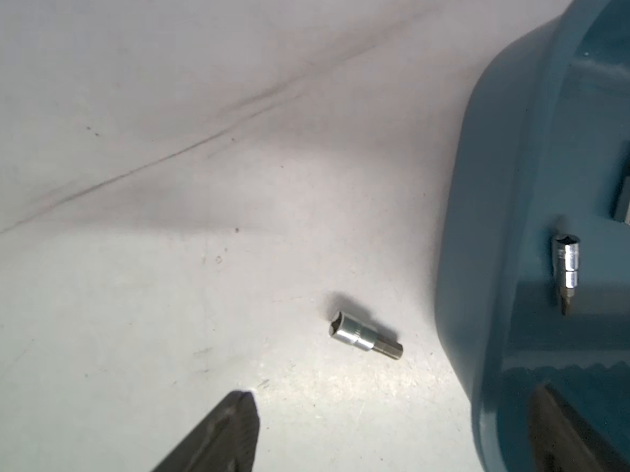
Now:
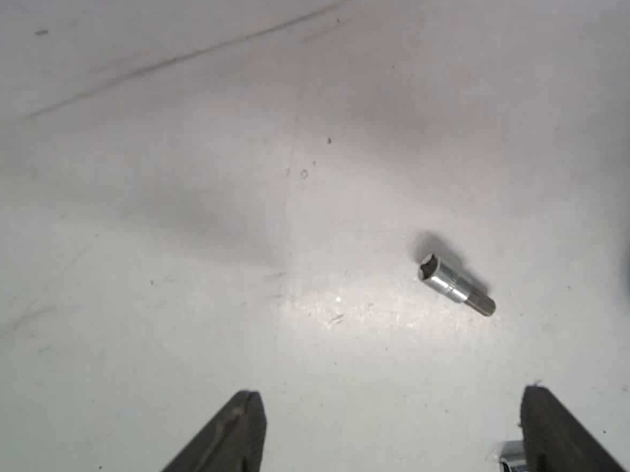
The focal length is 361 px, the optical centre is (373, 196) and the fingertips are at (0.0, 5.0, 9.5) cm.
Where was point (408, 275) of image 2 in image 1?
[322, 333]
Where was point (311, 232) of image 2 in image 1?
[230, 308]
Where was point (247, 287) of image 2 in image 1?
[177, 367]
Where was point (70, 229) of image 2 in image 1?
[7, 338]
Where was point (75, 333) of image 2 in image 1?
[11, 438]
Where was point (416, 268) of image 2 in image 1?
[328, 326]
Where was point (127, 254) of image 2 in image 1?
[61, 353]
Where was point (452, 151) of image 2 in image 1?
[342, 223]
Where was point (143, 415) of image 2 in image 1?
out of view
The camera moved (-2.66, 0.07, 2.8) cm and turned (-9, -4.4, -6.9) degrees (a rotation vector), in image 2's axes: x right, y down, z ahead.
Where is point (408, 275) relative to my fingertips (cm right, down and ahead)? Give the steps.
Match in image 1: (322, 333)
Lens distortion: small
With the camera's turn undone = (322, 333) rotated by (9, 4.4, 6.9) degrees = (340, 265)
Disparity in x = 340 - 408 = -68 px
Pixels from centre = 340 - 373 = -33 px
Depth = (focal length * move right - pixels from centre * move ahead) / disparity = (361 * (-2.66) - (-33) * 2.8) / (-68) = (-960.26 - (-92.4)) / (-68) = -867.86 / (-68) = 12.8 cm
Right of the camera: about 1.3 cm
Down from the camera: about 2.6 cm
From the fingertips = (right, down, depth) - fingertips = (1.3, 2.6, 12.8) - (0.0, 5.0, 9.5) = (1.3, -2.4, 3.3) cm
Would the fingertips close on that exact spot? no
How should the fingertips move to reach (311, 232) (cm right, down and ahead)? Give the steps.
Match in image 1: (230, 308)
Lens distortion: small
With the camera's turn undone = (230, 308) rotated by (9, 4.4, 6.9) degrees = (257, 231)
Disparity in x = 257 - 311 = -54 px
Pixels from centre = 257 - 373 = -116 px
Depth = (focal length * move right - pixels from centre * move ahead) / disparity = (361 * (-2.66) - (-116) * 2.8) / (-54) = (-960.26 - (-324.8)) / (-54) = -635.46 / (-54) = 11.8 cm
Right of the camera = (x - centre x) * depth / focal length = (311 - 373) * 11.8 / 361 = -2.0 cm
Down from the camera = (y - centre y) * depth / focal length = (232 - 196) * 11.8 / 361 = 1.2 cm
From the fingertips = (right, down, depth) - fingertips = (-2.0, 1.2, 11.8) - (0.0, 5.0, 9.5) = (-2.0, -3.8, 2.3) cm
Would the fingertips close on that exact spot? no
